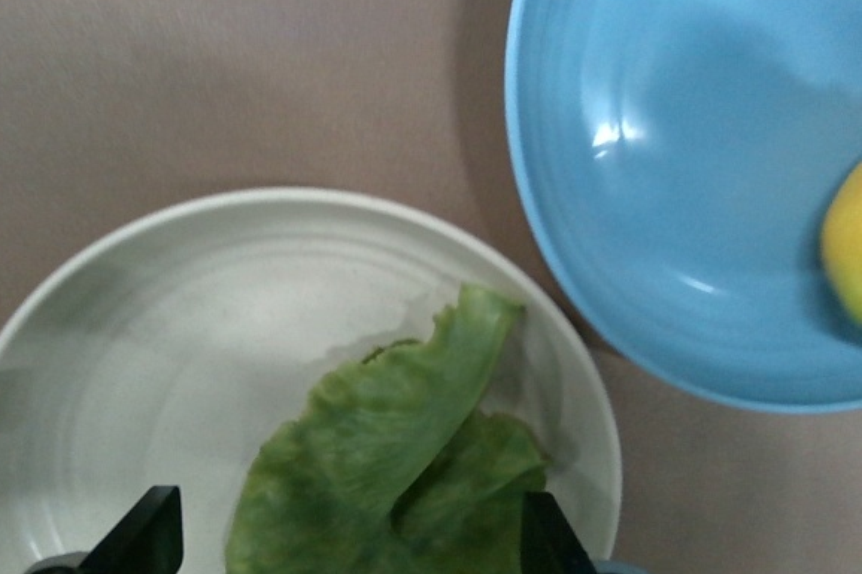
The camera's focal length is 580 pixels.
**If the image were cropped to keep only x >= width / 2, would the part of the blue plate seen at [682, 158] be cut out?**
No.

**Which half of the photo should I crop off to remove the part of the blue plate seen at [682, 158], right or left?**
Right.

